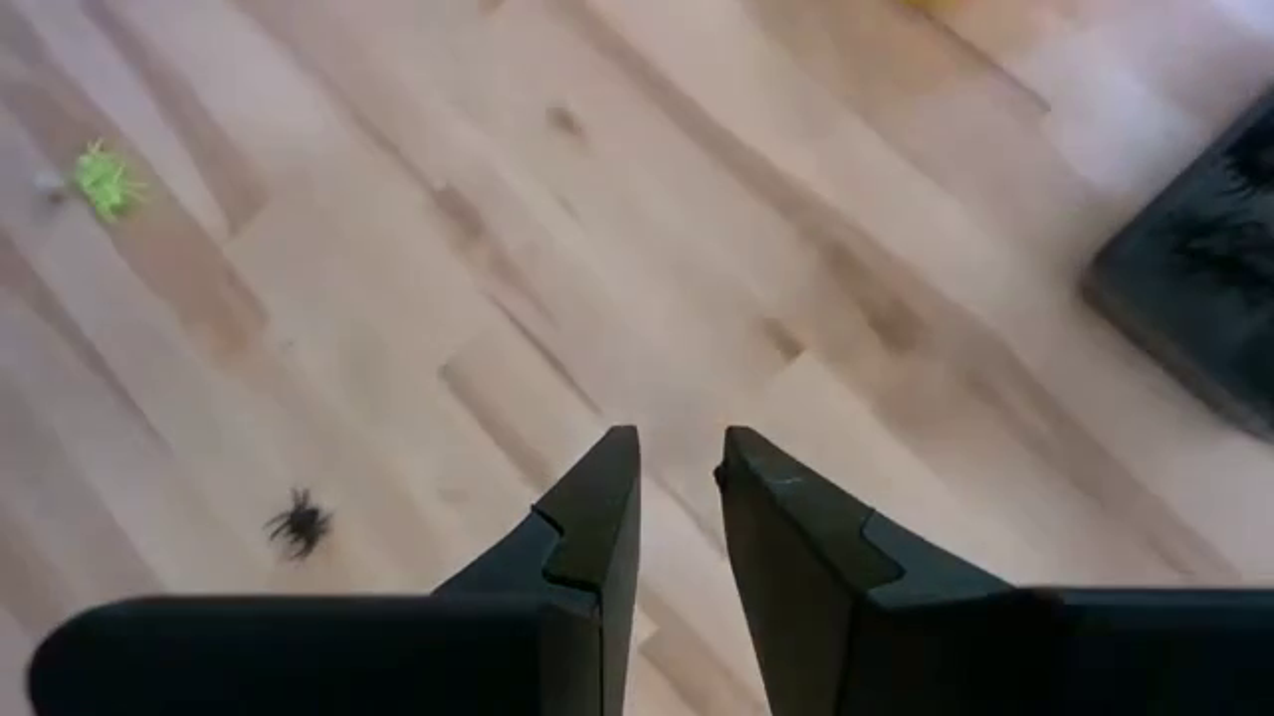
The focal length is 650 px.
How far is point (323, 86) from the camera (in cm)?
33.1
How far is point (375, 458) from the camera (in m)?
0.311
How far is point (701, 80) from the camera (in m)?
0.299
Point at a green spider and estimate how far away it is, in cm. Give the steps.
Pixel: (108, 187)
Edges: (84, 196), (125, 165)
Size in the image = sqrt((125 - 84)^2 + (196 - 165)^2) = 51 px
Physical size: about 2.9 cm
Depth = focal length * physical size / size in the image = 650 * 2.9 / 51 = 37.0 cm
